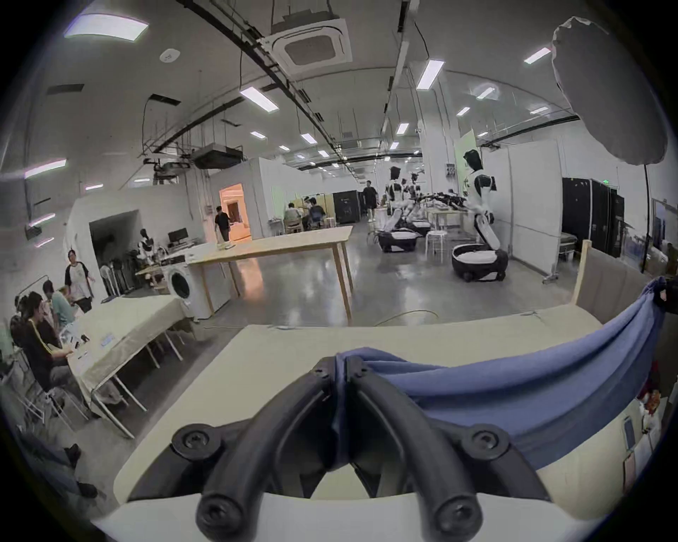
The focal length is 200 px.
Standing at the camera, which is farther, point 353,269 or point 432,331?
point 353,269

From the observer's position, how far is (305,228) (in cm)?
650.3

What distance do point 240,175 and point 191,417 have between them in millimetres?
7271

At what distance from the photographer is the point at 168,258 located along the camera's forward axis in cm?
181.0

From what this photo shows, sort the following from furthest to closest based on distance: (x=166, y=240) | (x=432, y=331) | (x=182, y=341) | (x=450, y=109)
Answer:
(x=166, y=240) > (x=450, y=109) > (x=182, y=341) > (x=432, y=331)

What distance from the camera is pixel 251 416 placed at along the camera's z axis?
0.504 m

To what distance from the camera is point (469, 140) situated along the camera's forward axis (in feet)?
7.993

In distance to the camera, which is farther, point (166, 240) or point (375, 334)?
point (166, 240)

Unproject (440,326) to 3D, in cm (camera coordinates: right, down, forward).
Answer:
(46.3, 25.3, 82.6)

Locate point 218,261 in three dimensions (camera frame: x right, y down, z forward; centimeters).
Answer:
(-116.1, -10.2, 170.8)

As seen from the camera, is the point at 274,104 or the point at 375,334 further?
the point at 274,104

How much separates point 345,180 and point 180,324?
7.155m

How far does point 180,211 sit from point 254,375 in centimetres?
760.8

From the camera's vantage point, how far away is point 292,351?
81.2 cm

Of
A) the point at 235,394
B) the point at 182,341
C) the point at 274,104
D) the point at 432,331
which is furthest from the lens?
the point at 274,104

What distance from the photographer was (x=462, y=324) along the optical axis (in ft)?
2.633

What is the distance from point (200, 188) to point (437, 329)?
8040mm

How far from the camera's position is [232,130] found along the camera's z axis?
5769mm

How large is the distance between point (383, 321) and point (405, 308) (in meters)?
0.288

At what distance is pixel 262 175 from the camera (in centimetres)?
591.2

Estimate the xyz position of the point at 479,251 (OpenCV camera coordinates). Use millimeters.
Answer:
(1653, -246, 1991)

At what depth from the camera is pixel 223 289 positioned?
2.354 m

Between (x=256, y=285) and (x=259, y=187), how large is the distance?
4462 mm
